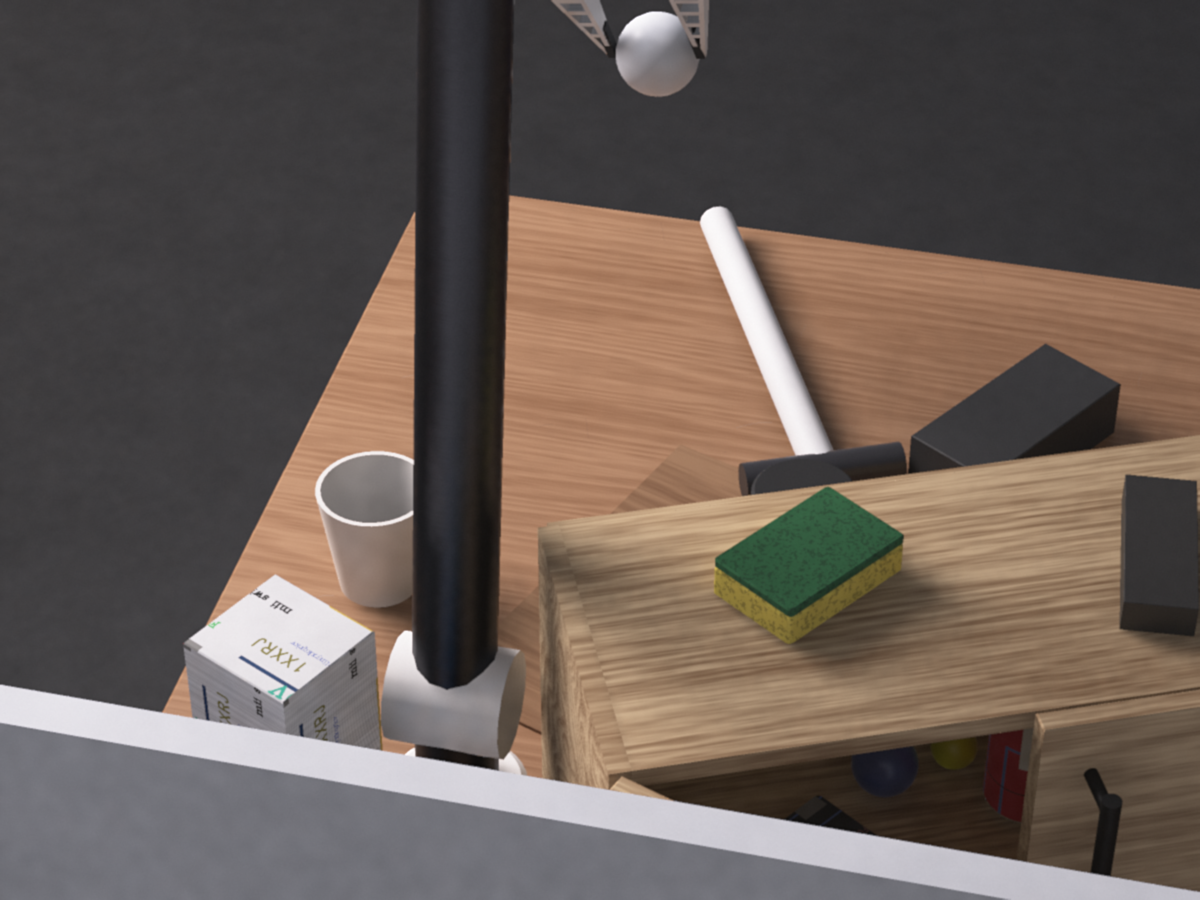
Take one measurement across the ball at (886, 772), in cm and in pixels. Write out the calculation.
Real span ≈ 3.6 cm
Opposite edges: (855, 778), (917, 768)
Span in the image = √((917 − 855)² + (778 − 768)²) = 63 px
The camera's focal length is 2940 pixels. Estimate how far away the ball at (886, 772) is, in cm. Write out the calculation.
Depth = focal length × real span ÷ span in the image = 2940 × 3.6 ÷ 63 = 168.0 cm
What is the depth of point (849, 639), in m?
1.56
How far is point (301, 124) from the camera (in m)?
3.65
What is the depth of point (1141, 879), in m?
1.60
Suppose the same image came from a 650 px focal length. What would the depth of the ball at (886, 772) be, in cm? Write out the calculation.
Depth = focal length × real span ÷ span in the image = 650 × 3.6 ÷ 63 = 37.1 cm
